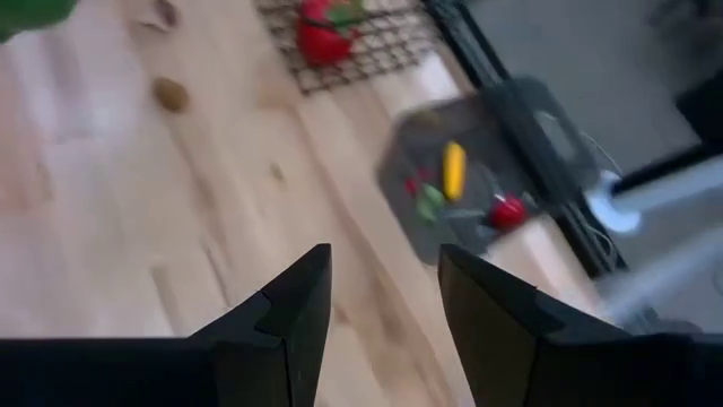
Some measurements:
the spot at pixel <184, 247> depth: 30.5 cm
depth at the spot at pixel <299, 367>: 7.0 cm
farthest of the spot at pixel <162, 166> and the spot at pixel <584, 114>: the spot at pixel <584, 114>
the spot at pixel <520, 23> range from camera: 194.5 cm
